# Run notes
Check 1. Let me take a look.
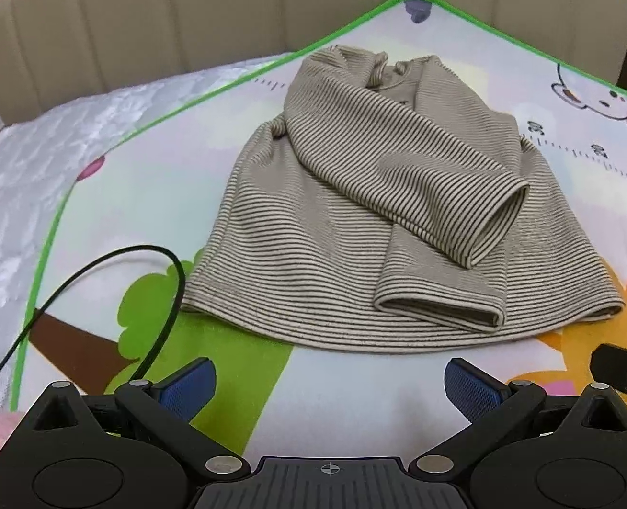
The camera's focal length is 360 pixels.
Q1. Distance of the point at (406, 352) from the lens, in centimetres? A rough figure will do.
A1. 20 cm

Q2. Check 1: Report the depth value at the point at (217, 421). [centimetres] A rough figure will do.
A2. 18 cm

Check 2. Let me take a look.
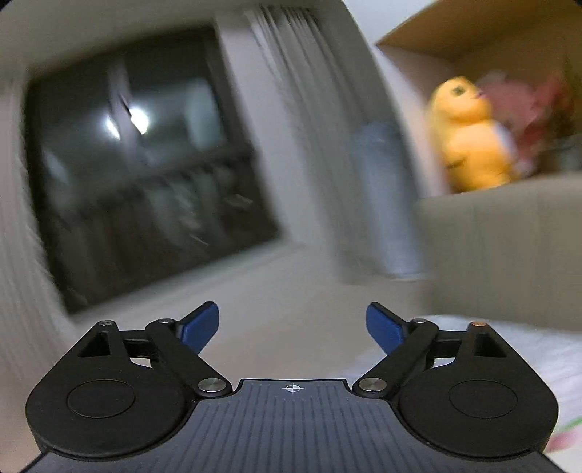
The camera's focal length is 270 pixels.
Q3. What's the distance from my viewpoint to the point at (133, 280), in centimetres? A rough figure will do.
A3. 113 cm

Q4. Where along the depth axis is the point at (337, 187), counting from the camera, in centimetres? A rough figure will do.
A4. 153 cm

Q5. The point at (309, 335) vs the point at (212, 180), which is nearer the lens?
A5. the point at (309, 335)

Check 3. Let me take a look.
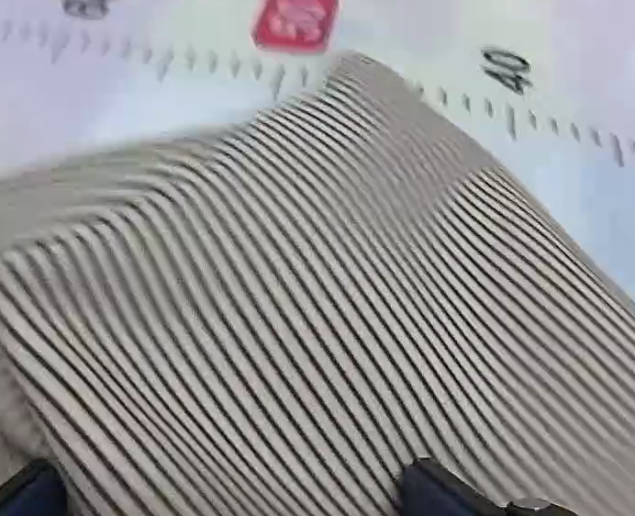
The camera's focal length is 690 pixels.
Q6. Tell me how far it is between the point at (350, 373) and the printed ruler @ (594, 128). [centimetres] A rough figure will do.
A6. 20 cm

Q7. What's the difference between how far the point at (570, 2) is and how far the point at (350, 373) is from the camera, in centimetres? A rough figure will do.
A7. 20 cm

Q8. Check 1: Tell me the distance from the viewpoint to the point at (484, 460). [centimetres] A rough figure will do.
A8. 6 cm

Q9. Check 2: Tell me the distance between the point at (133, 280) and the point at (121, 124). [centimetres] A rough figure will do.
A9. 83 cm

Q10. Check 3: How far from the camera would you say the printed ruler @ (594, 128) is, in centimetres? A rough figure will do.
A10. 29 cm

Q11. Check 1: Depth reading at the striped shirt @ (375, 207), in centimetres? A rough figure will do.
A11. 27 cm

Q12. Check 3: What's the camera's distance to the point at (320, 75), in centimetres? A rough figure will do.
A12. 28 cm

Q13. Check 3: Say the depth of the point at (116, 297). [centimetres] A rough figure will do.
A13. 15 cm

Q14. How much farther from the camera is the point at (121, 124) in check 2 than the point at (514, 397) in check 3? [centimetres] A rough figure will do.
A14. 97 cm

